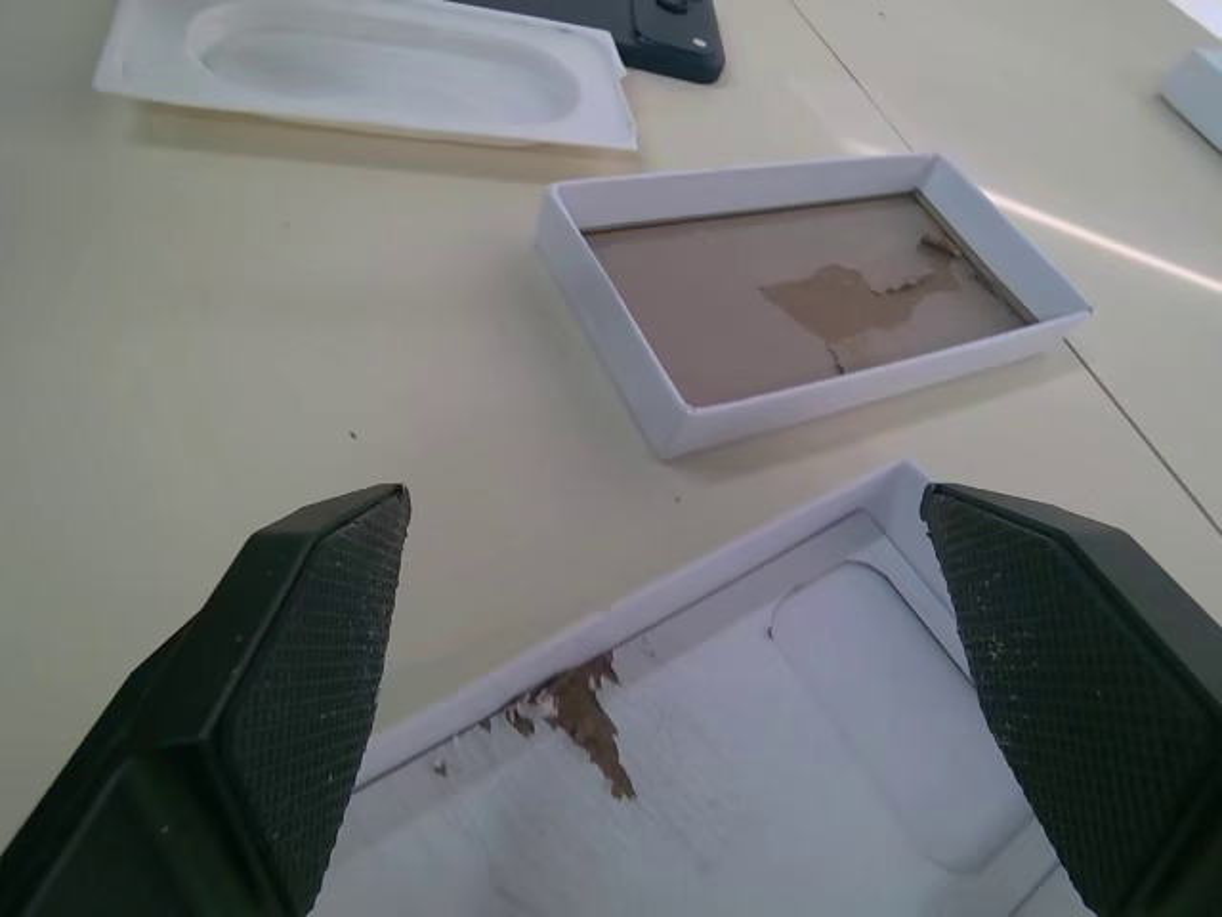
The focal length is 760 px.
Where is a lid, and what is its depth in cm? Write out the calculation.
Location: (417, 67)
Edges: (110, 29), (622, 93)
Span in the image = sqrt((622 - 110)^2 + (93 - 29)^2) = 516 px
True span: about 17.9 cm
Distance = focal length * true span / span in the image = 760 * 17.9 / 516 = 26.4 cm
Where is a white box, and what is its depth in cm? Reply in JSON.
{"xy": [676, 428], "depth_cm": 20.1}
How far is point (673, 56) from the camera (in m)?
0.324
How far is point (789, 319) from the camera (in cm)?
26.2
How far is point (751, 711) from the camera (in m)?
0.174
